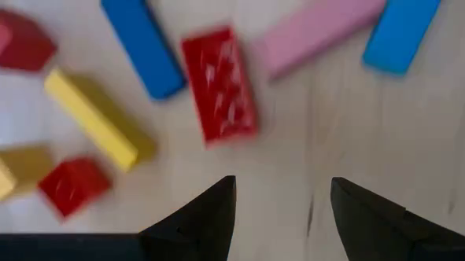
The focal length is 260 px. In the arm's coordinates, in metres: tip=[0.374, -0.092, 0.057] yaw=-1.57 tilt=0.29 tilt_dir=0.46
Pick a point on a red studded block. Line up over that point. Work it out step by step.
Red studded block: pixel (27, 45)
Where the gripper would land: (281, 164)
Gap right in the image ≈ -0.160 m
Gap up in the image ≈ 0.077 m
Image right, in the arm's axes = (cos(yaw), sin(yaw)) = (cos(-1.57), sin(-1.57)) = (0.001, -1.000)
Image up, in the arm's axes = (-sin(yaw), cos(yaw)) = (1.000, 0.001)
Move = gap right × image right + gap up × image up = -0.160 × (0.001, -1.000) + 0.077 × (1.000, 0.001) = (0.077, 0.160) m
New position = tip + move = (0.374, -0.092) + (0.077, 0.160) = (0.451, 0.068) m
Length of the move = √(0.077² + 0.160²) = 0.178 m
Lined up already (within 0.02 m)? 0.178 ≥ 0.02, so no
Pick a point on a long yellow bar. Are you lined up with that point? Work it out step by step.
Long yellow bar: pixel (112, 130)
Where the gripper would land: (281, 164)
Gap right in the image ≈ -0.103 m
Gap up in the image ≈ 0.024 m
Image right, in the arm's axes = (cos(yaw), sin(yaw)) = (cos(-1.57), sin(-1.57)) = (0.001, -1.000)
Image up, in the arm's axes = (-sin(yaw), cos(yaw)) = (1.000, 0.001)
Move = gap right × image right + gap up × image up = -0.103 × (0.001, -1.000) + 0.024 × (1.000, 0.001) = (0.024, 0.103) m
New position = tip + move = (0.374, -0.092) + (0.024, 0.103) = (0.398, 0.011) m
Length of the move = √(0.024² + 0.103²) = 0.106 m
Lined up (within 0.02 m)? 0.106 ≥ 0.02, so no
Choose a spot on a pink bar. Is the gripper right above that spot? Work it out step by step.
Pink bar: pixel (329, 19)
Where the gripper would land: (281, 164)
Gap right in the image ≈ 0.026 m
Gap up in the image ≈ 0.085 m
Image right, in the arm's axes = (cos(yaw), sin(yaw)) = (cos(-1.57), sin(-1.57)) = (0.001, -1.000)
Image up, in the arm's axes = (-sin(yaw), cos(yaw)) = (1.000, 0.001)
Move = gap right × image right + gap up × image up = 0.026 × (0.001, -1.000) + 0.085 × (1.000, 0.001) = (0.085, -0.026) m
New position = tip + move = (0.374, -0.092) + (0.085, -0.026) = (0.459, -0.118) m
Length of the move = √(0.085² + (-0.026)²) = 0.089 m
Lined up (within 0.02 m)? 0.089 ≥ 0.02, so no
